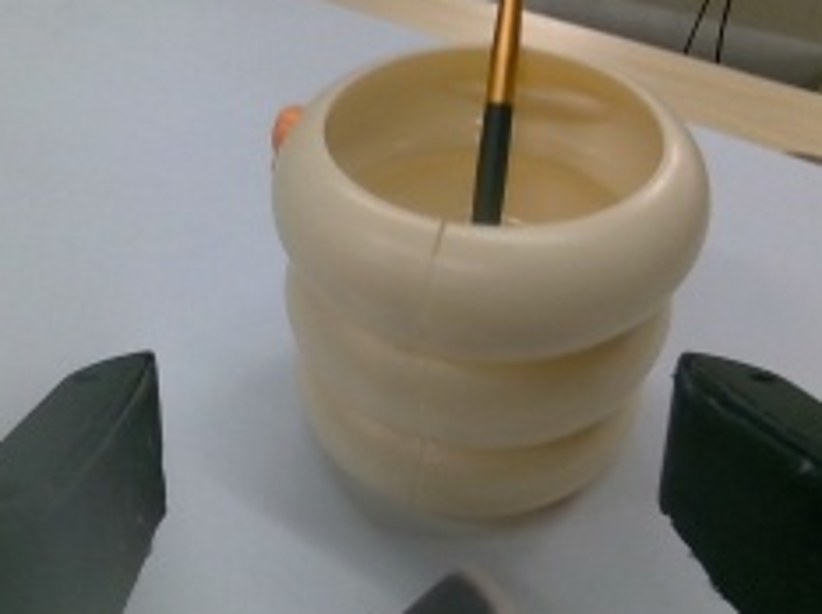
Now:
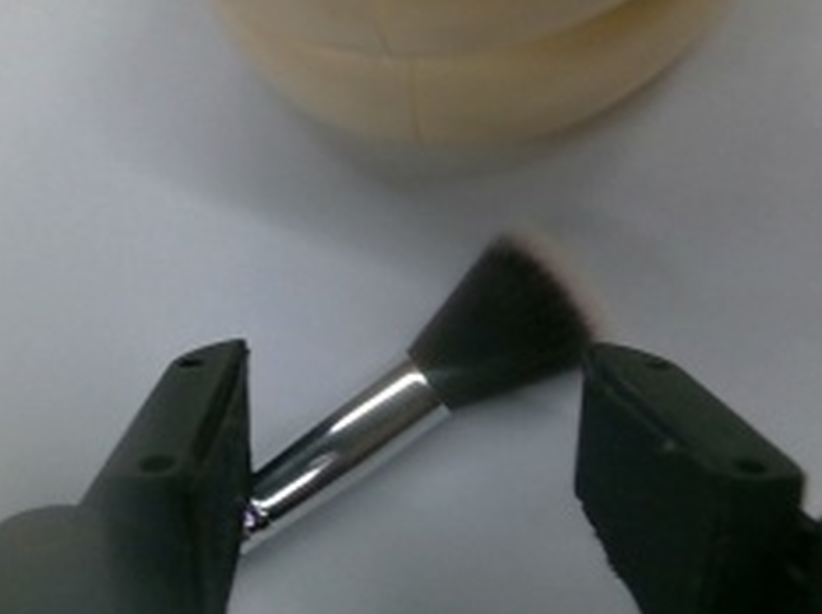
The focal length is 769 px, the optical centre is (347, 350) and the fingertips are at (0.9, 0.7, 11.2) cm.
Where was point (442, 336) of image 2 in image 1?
out of view
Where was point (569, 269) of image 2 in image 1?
[498, 606]
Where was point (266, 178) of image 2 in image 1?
[296, 502]
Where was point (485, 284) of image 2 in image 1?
[442, 596]
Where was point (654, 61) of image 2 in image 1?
[566, 486]
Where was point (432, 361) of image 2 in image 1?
out of view
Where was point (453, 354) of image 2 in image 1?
out of view
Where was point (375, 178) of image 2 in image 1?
[371, 520]
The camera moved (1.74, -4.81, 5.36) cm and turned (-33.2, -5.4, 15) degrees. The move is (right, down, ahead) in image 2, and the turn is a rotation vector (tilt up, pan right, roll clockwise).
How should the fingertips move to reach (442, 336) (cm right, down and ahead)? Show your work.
Match in image 1: out of view, so can't triangulate
Depth by eye ≈ 13.0 cm
Right of the camera = (x - centre x) · depth / focal length = (442 - 347) · 13.0 / 769 = 1.6 cm
Down from the camera = (y - centre y) · depth / focal length = (336 - 350) · 13.0 / 769 = -0.2 cm
Offset = (right, down, depth) - fingertips = (1.6, -0.2, 13.0) - (0.9, 0.7, 11.2) = (0.7, -0.9, 1.8) cm
Between the fingers? no
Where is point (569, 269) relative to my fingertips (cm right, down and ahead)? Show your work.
Match in image 1: (498, 606)
Lens distortion: small
Corrected for the turn = (498, 606) rotated by (33.2, 5.4, -15) degrees = (578, 93)
Shift in y = 93 - 269 = -176 px
Pixels from centre = 93 - 350 = -257 px
Depth = (focal length · move down - pixels from centre · move ahead) / shift = (769 · (-4.81) - (-257) · 5.36) / (-176) = (-3698.89 - (-1377.52)) / (-176) = -2321.37 / (-176) = 13.2 cm
Right of the camera = (x - centre x) · depth / focal length = (569 - 347) · 13.2 / 769 = 3.8 cm
Down from the camera = (y - centre y) · depth / focal length = (269 - 350) · 13.2 / 769 = -1.4 cm
Offset = (right, down, depth) - fingertips = (3.8, -1.4, 13.2) - (0.9, 0.7, 11.2) = (2.9, -2.1, 2.0) cm
Between the fingers? no
